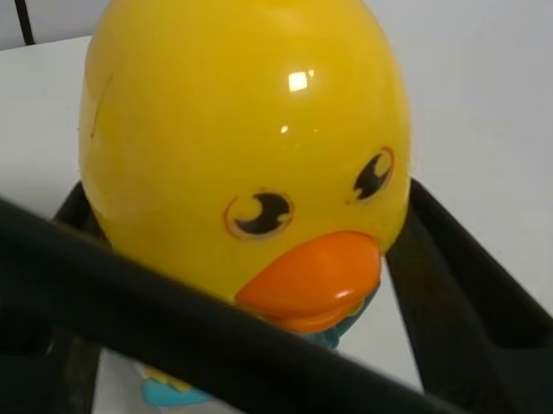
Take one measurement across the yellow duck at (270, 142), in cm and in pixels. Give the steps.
True span ≈ 5.1 cm
Edges: (99, 227), (401, 78)
Span in pixels = √((401 - 99)² + (227 - 78)²) = 337 px
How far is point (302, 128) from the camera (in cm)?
7.5
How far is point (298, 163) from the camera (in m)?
0.076
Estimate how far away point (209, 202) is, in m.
0.078
